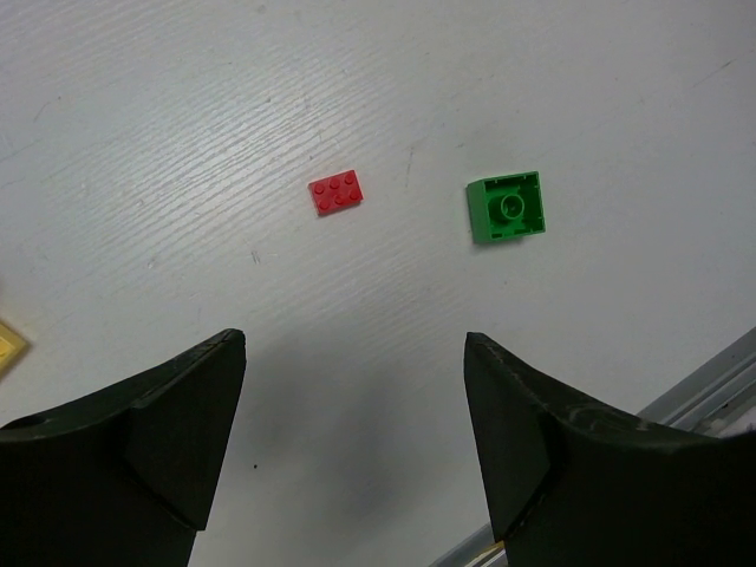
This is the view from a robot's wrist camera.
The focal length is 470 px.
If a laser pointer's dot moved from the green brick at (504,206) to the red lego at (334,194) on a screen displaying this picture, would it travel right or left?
left
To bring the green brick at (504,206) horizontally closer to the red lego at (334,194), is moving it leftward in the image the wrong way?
no
